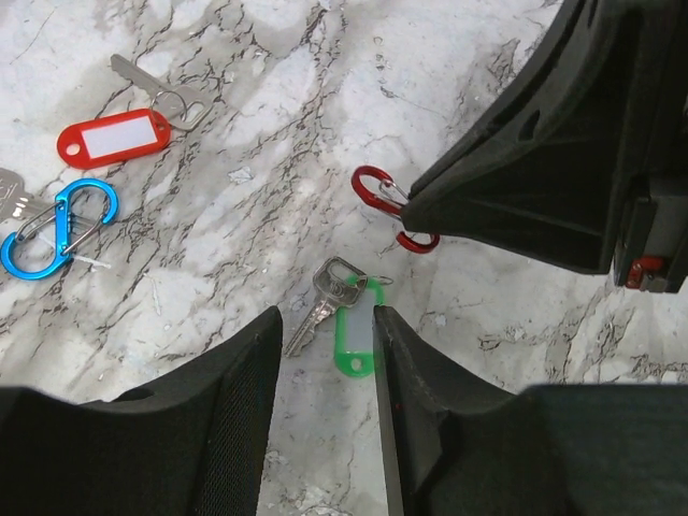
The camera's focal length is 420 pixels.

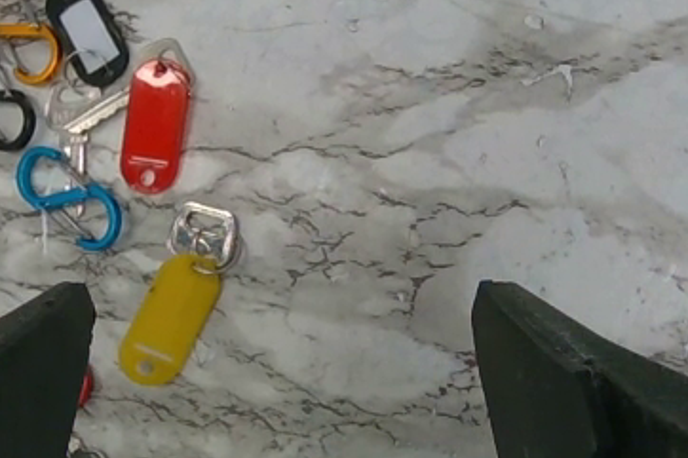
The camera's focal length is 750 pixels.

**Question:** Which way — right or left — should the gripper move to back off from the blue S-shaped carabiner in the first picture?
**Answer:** Right

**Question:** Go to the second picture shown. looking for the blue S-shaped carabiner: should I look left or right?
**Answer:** Left

